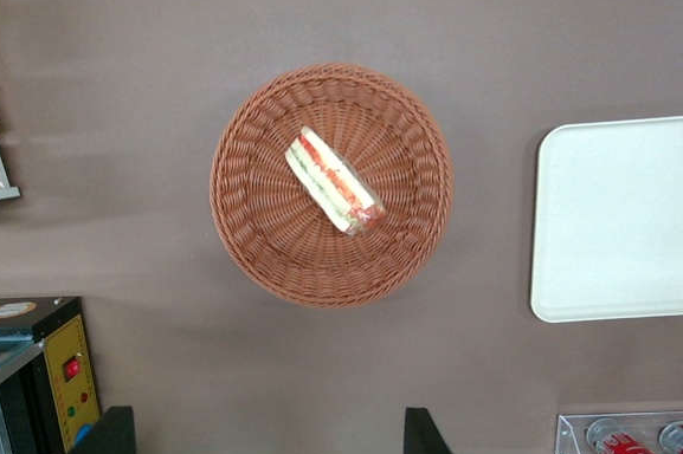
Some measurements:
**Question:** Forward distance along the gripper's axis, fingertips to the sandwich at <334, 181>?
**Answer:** 355 millimeters

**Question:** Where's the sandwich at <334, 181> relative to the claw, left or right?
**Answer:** Right

